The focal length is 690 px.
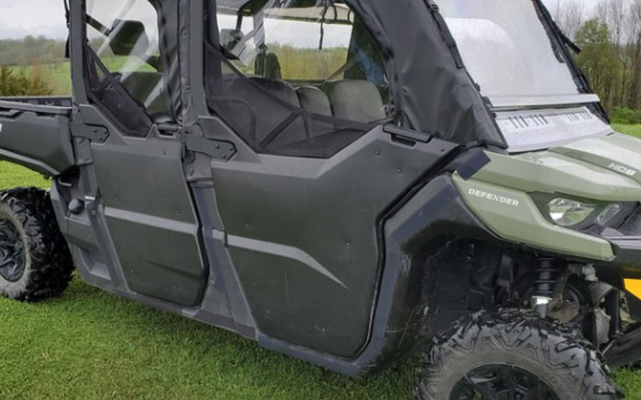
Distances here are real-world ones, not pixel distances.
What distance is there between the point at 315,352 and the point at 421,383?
56 centimetres

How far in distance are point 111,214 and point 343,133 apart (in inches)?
60.2

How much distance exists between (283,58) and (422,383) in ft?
5.03

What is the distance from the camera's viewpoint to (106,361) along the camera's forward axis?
3666 millimetres

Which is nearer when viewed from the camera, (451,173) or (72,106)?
(451,173)

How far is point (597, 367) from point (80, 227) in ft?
9.27

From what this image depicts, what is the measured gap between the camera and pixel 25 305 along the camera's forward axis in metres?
4.44

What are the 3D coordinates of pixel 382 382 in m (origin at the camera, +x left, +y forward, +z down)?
(-0.31, 3.44, 0.90)

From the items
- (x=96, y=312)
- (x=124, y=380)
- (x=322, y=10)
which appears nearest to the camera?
(x=322, y=10)

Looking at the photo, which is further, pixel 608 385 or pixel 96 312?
pixel 96 312

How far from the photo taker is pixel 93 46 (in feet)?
12.0

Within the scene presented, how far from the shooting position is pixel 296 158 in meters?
2.87

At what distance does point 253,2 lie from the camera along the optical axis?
9.93ft

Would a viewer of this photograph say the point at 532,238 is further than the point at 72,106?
No

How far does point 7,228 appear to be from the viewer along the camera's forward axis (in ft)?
15.1

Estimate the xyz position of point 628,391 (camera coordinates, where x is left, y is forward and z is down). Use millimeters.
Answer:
(-1495, 3394, 928)

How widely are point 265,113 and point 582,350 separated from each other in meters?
1.60

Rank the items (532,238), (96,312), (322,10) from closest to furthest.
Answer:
1. (532,238)
2. (322,10)
3. (96,312)

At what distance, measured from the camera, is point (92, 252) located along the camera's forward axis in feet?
13.1

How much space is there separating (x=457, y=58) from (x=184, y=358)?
214 centimetres

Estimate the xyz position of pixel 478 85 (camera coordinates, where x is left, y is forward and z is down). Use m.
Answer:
(-0.62, 2.69, -0.45)

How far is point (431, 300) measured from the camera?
2.98 metres

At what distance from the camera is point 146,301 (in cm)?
376
